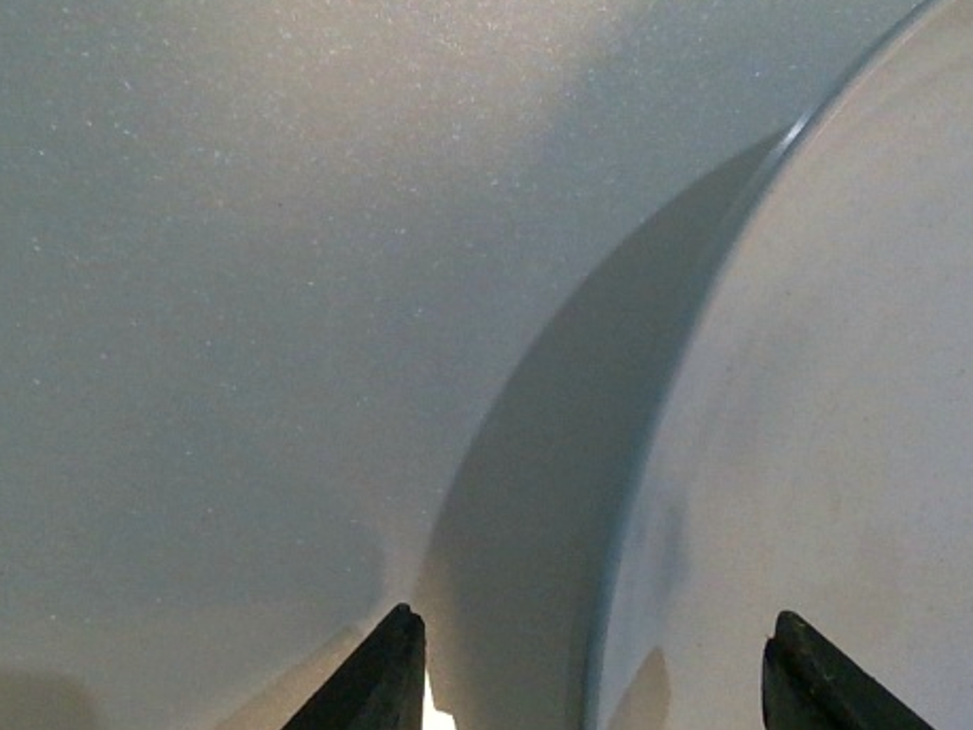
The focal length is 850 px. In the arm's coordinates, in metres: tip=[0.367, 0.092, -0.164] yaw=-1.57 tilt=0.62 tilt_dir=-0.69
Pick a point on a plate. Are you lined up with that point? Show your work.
Plate: at (946, 406)
Where the gripper would land if lowered vertically: (543, 611)
Offset right in the picture ≈ 0.060 m
Offset up in the picture ≈ 0.029 m
Picture right, in the arm's axes = (cos(yaw), sin(yaw)) = (cos(-1.57), sin(-1.57)) = (0.001, -1.000)
Picture up, in the arm's axes = (-sin(yaw), cos(yaw)) = (1.000, 0.001)
Move = offset right × picture right + offset up × picture up = 0.060 × (0.001, -1.000) + 0.029 × (1.000, 0.001) = (0.029, -0.060) m
Goal = tip + move = (0.367, 0.092) + (0.029, -0.060) = (0.396, 0.032) m
Length of the move = √(0.029² + (-0.060)²) = 0.067 m
Lined up (within 0.02 m)? 0.067 ≥ 0.02, so no
